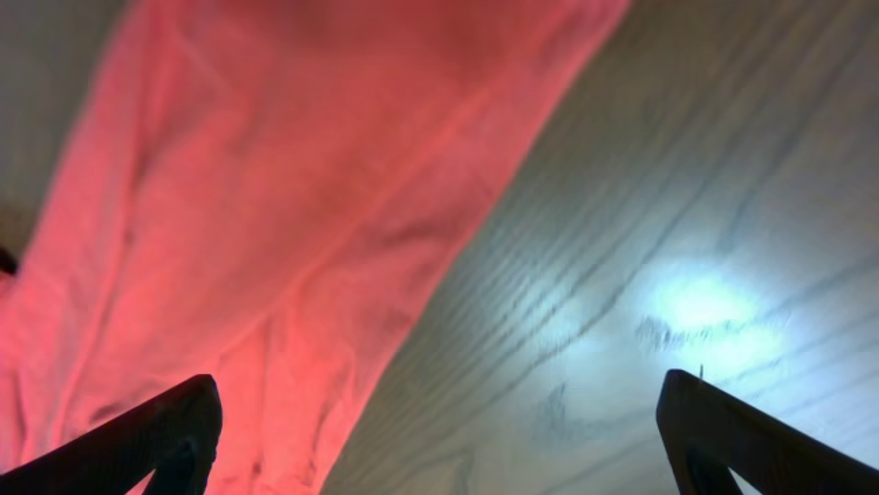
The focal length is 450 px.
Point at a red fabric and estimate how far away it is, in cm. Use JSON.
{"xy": [306, 129], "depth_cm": 20.4}
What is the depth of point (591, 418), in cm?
23.4
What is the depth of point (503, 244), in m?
0.207
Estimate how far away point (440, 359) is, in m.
0.240
